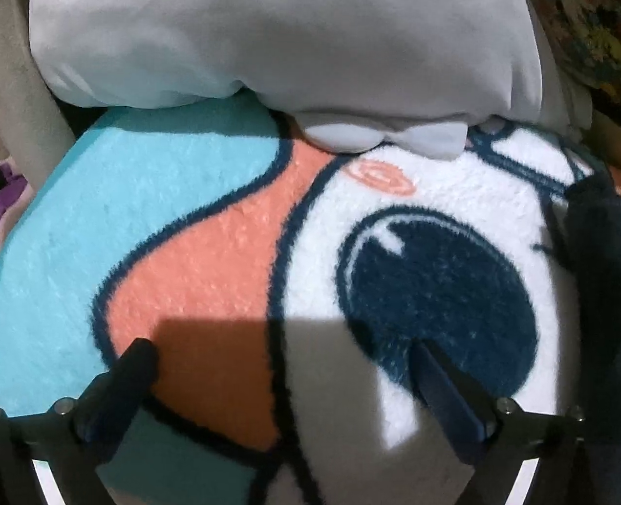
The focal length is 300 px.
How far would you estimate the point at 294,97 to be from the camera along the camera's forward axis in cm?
14.8

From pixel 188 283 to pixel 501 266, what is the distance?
0.150 metres

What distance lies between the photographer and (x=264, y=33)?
104 mm

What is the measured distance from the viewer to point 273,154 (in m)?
0.162

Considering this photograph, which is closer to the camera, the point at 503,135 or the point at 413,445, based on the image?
the point at 413,445

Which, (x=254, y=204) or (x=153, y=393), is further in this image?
(x=254, y=204)

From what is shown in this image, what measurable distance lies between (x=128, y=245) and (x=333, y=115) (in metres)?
0.131

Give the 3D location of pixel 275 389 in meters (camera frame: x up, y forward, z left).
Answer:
(-0.051, 0.102, 0.012)

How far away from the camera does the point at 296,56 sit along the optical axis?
117 mm

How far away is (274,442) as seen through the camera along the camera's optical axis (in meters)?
0.092

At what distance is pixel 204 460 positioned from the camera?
0.287ft

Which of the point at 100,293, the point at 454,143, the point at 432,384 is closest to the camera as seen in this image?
the point at 432,384

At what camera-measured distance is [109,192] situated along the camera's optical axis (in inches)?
5.84

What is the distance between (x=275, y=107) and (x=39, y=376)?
0.669ft

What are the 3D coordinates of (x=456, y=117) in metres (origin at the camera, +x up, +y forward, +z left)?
(0.081, 0.154, -0.090)

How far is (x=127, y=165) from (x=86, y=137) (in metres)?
0.076

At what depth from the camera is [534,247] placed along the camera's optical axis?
133 mm
